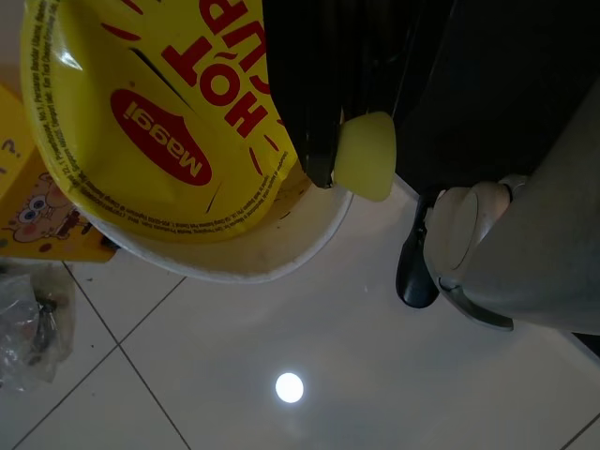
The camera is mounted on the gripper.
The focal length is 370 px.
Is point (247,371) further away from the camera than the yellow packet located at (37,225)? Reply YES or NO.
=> YES.
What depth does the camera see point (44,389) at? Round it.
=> 68 cm.
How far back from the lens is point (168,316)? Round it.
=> 67 cm.
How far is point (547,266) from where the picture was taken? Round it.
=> 18 cm.
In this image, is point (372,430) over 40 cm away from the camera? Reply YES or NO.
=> YES.
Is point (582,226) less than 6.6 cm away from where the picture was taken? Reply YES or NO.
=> NO.
